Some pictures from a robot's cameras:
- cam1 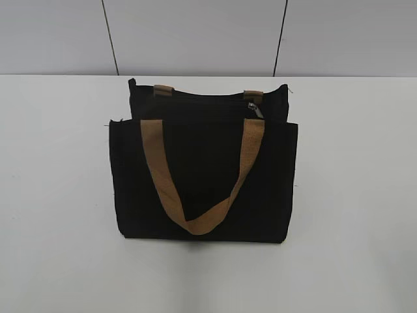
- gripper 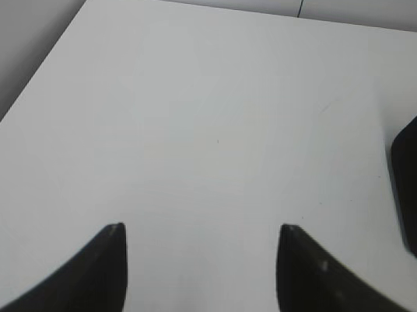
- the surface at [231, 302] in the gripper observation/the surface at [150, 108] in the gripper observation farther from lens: The surface at [150, 108] in the gripper observation
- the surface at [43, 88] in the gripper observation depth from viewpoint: 44.3cm
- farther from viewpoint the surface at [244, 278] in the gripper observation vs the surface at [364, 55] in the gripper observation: The surface at [364, 55] in the gripper observation
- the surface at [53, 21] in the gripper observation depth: 52.5cm
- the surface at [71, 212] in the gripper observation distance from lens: 33.7cm
